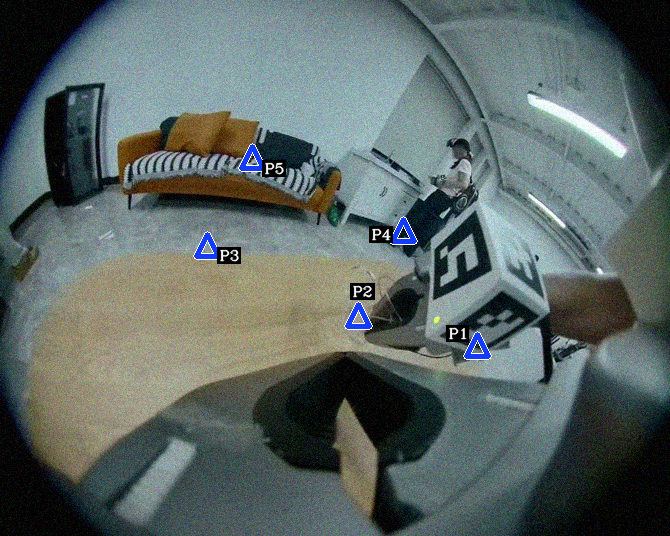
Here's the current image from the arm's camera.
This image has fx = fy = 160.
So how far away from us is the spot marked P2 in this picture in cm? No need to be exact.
Depth: 30 cm.
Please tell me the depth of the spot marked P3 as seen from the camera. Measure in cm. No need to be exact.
Its depth is about 80 cm.
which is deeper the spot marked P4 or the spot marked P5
I'd go with the spot marked P4.
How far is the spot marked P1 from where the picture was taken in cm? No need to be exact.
Its depth is about 9 cm.
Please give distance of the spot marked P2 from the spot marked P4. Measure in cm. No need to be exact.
Just about 163 cm.
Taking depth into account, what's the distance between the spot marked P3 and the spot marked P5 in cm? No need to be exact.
About 96 cm.
